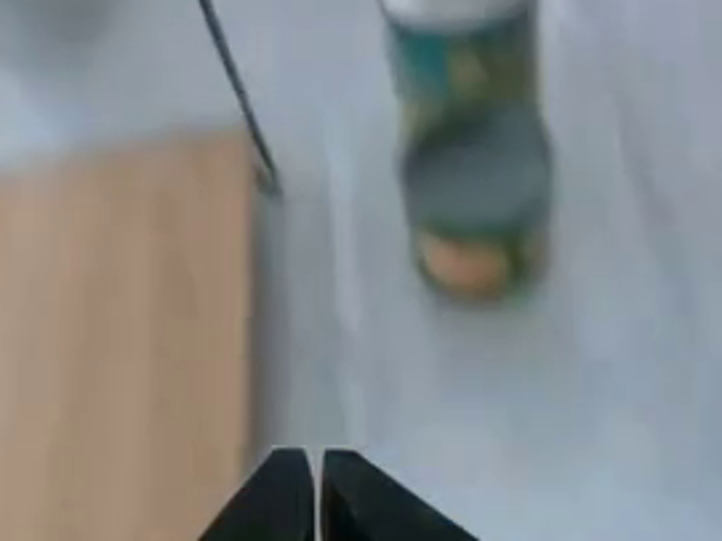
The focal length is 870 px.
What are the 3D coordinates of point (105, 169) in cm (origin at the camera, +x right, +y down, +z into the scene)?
(-12.6, -5.0, 41.5)

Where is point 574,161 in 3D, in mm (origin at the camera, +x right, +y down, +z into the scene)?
(97, -50, 426)

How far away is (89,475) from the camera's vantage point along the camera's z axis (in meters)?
0.33

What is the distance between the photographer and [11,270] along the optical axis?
0.39 m

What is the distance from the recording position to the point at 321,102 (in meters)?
0.48

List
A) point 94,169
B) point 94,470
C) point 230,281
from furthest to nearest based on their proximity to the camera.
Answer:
point 94,169, point 230,281, point 94,470

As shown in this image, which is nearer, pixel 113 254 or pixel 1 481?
pixel 1 481

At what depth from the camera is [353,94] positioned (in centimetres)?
47.6

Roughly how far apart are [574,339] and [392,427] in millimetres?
84

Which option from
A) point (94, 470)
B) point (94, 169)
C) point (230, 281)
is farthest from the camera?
point (94, 169)

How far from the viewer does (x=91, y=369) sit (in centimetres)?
35.3

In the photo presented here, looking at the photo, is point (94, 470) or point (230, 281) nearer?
point (94, 470)

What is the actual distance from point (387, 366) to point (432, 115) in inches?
4.29

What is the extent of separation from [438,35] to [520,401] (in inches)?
5.90

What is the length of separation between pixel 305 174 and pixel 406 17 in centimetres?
11.8

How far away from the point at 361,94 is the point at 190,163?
0.11 meters

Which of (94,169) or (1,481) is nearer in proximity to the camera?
(1,481)

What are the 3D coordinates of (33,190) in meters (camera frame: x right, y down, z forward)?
(-0.164, -0.040, 0.417)

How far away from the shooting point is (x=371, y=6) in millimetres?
509

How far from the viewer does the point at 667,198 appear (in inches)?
16.02

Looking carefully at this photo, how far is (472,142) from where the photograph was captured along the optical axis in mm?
370

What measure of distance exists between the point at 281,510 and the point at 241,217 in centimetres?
30.9

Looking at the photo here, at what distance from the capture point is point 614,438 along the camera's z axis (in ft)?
1.14
